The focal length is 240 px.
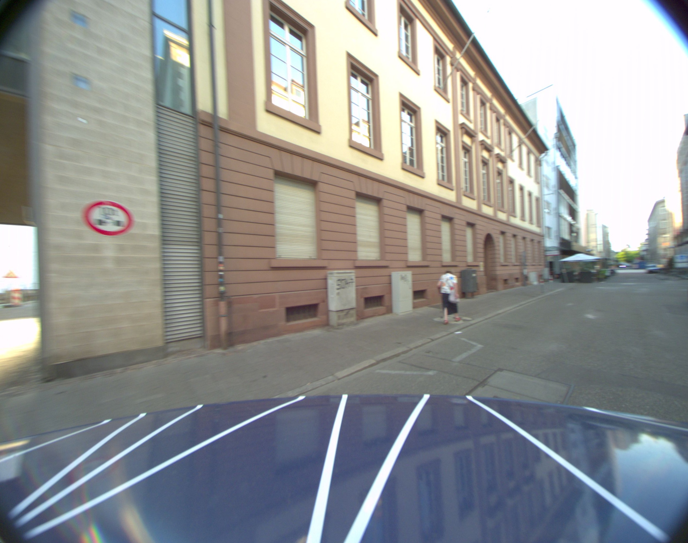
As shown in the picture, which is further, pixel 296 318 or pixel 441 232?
pixel 441 232

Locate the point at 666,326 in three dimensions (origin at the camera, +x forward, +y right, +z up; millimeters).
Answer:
(6439, 8550, -1391)

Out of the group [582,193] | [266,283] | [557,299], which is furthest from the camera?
[582,193]

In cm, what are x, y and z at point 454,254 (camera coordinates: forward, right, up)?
(1196, 539, 98)

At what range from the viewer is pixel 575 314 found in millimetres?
8564

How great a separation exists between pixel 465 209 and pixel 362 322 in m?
9.10

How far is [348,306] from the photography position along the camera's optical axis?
6.70m

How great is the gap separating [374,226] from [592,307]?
945 centimetres

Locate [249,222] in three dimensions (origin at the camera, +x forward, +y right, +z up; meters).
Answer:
(5.38, -2.14, 1.15)

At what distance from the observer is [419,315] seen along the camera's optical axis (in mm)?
8783

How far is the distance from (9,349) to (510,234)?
955 inches

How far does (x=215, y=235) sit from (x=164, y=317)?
1.80 meters

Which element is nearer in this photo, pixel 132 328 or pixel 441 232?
pixel 132 328

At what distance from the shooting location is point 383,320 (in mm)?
8050

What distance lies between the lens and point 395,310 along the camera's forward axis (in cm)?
837

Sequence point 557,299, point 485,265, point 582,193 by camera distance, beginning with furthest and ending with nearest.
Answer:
1. point 582,193
2. point 485,265
3. point 557,299

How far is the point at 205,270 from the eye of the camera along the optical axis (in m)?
4.79

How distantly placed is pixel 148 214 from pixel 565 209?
45268 mm

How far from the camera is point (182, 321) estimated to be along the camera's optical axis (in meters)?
4.72

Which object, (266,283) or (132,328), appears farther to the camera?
(266,283)

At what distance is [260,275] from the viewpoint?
5.49m

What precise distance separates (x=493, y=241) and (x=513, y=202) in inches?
240

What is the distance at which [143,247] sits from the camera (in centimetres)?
419
